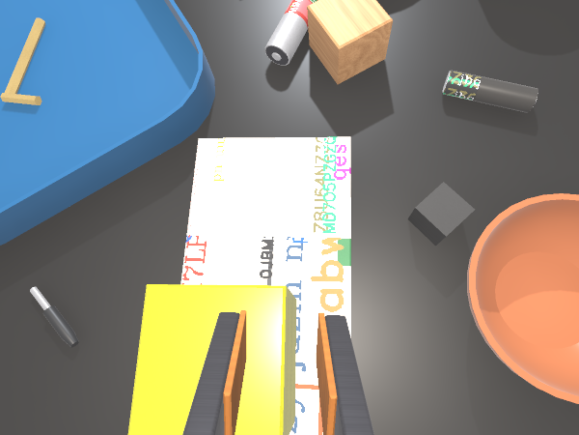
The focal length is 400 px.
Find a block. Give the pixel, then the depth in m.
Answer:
[184, 351], 0.146 m

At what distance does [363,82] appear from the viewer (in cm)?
26.1

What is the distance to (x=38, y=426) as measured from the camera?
21.7cm

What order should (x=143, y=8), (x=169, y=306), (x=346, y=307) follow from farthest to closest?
(x=143, y=8), (x=346, y=307), (x=169, y=306)

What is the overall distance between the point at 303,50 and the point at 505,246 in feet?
0.574

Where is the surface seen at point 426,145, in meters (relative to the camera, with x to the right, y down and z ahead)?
(0.082, -0.043, 0.244)

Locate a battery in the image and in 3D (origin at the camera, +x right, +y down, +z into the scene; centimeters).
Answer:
(490, 91), at (11.7, -7.3, 23.6)

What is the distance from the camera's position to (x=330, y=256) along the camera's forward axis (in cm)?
20.7

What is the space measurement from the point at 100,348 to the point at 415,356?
0.172 meters

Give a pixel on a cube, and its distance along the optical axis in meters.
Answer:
[440, 214], 0.210 meters

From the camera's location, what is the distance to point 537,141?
23.8 cm

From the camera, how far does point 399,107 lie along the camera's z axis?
25.3 cm

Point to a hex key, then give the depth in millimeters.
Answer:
(23, 67), 282 millimeters

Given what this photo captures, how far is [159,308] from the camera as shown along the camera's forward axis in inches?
5.97

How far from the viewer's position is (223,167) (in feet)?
0.744

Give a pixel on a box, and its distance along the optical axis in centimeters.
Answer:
[277,238], 21.2 centimeters

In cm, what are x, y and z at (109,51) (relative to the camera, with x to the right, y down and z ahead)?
(-12.8, -11.7, 28.4)

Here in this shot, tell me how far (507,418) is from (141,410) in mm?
171

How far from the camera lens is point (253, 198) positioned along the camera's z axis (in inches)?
8.65

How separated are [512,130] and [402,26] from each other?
9.9 cm

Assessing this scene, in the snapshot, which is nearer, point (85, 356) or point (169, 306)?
point (169, 306)

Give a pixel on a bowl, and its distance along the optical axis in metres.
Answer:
(538, 292), 0.210 metres

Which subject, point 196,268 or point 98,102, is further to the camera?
point 98,102
